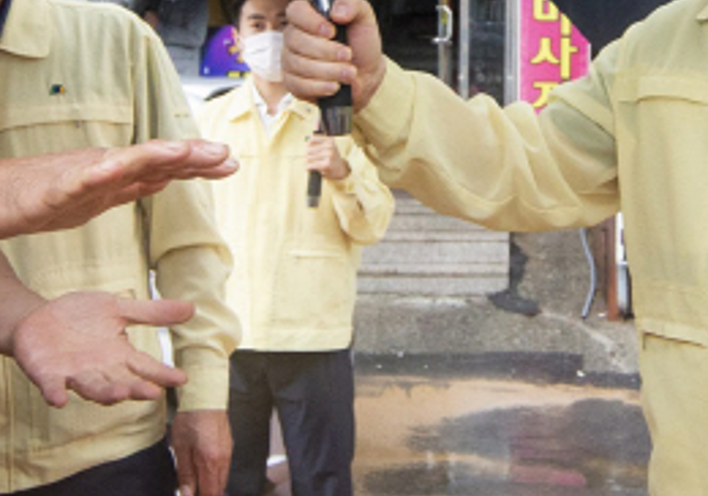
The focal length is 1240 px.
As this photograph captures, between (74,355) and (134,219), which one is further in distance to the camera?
(134,219)

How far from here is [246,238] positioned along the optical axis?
4351 millimetres

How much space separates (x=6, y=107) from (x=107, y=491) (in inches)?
31.4

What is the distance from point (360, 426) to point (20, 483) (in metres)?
4.72

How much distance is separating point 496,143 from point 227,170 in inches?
34.2

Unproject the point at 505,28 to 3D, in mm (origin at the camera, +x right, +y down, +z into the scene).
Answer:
(1324, -1924, 10809)

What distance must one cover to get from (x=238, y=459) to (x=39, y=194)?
3.03 meters

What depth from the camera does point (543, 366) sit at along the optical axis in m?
8.38

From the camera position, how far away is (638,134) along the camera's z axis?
213 centimetres

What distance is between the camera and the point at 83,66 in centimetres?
259

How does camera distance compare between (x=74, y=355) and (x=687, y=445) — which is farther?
(x=687, y=445)

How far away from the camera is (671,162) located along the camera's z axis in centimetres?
205

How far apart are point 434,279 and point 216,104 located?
5.27 metres

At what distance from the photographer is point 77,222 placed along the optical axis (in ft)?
4.33

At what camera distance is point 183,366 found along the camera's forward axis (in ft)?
8.95

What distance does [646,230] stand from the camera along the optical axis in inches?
82.8

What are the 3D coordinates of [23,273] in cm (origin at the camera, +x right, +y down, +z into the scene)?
(-65, 5, 243)

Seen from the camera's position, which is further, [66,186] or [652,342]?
[652,342]

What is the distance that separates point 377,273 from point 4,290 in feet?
26.0

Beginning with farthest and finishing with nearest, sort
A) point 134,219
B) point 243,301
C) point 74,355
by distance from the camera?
1. point 243,301
2. point 134,219
3. point 74,355

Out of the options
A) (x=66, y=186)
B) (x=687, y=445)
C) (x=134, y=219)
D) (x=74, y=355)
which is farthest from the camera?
(x=134, y=219)

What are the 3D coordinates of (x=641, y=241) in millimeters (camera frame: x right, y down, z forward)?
(482, -14, 2111)

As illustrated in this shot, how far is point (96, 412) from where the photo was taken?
241cm
